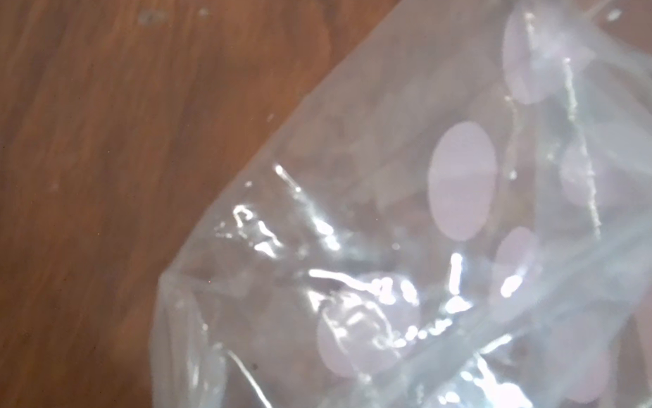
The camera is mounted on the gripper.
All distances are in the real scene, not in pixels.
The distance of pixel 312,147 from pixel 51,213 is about 52 millimeters.
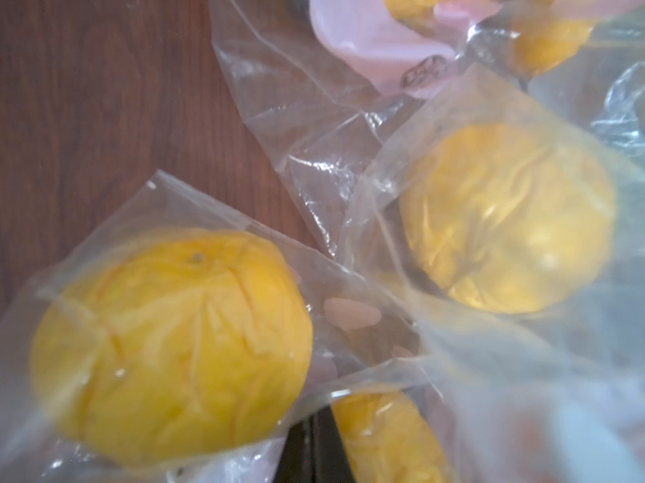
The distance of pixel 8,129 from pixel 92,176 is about 26 millimeters.
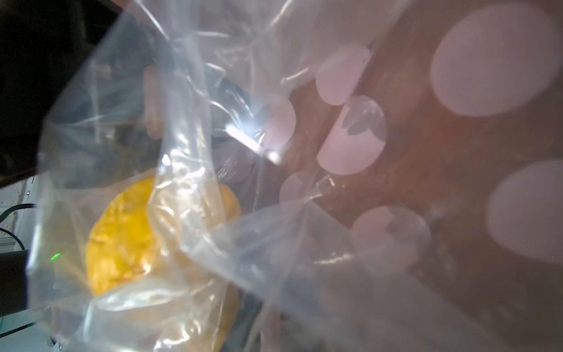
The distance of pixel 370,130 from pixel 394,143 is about 10 millimeters.
